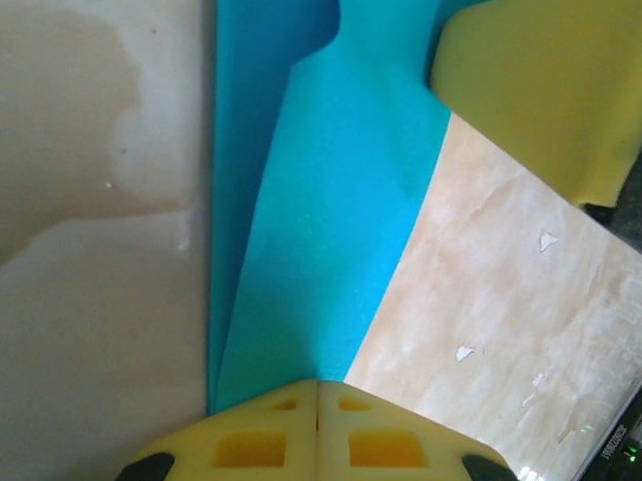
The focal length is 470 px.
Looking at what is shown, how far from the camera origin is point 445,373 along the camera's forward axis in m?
0.136

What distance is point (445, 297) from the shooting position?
12.3cm

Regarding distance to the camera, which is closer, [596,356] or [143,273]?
[143,273]

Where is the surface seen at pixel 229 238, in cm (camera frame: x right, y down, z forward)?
(-1.4, 0.0, 7.0)

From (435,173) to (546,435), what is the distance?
0.195 m

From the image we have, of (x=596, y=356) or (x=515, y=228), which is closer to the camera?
(x=515, y=228)

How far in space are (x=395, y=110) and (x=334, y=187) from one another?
0.018m

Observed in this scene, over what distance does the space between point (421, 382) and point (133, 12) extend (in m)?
0.110

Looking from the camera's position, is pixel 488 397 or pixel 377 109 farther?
pixel 488 397

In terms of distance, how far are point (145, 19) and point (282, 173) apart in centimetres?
2.9

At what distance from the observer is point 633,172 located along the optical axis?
0.062 m

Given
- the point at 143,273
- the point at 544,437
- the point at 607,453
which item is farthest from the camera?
the point at 607,453

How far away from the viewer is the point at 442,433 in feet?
0.233

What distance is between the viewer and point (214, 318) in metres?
0.073

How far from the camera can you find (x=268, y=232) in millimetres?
74

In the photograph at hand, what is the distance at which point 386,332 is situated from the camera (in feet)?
0.355

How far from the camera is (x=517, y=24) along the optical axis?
2.76 inches

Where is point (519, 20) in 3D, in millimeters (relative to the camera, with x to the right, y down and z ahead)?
(30, -33, 70)

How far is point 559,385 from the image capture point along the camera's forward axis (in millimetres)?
227

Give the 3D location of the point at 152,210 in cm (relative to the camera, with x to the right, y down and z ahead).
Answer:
(-2.2, -0.4, 6.1)

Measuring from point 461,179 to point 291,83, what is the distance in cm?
5.8

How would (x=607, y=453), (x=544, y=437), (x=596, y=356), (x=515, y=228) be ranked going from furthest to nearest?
(x=607, y=453), (x=596, y=356), (x=544, y=437), (x=515, y=228)
